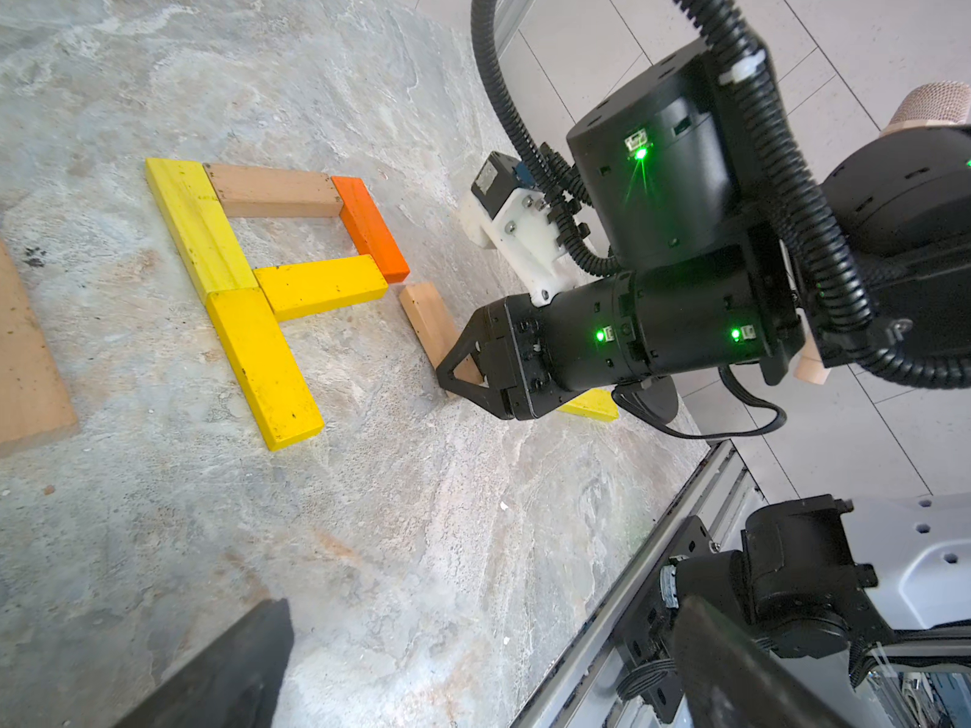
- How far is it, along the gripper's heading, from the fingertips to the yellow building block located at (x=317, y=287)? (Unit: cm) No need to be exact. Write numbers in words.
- Twenty-one centimetres
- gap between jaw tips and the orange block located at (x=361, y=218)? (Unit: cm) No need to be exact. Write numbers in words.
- Thirty centimetres
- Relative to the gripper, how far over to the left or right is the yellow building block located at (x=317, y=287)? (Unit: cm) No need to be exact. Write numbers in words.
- Eleven centimetres to the left
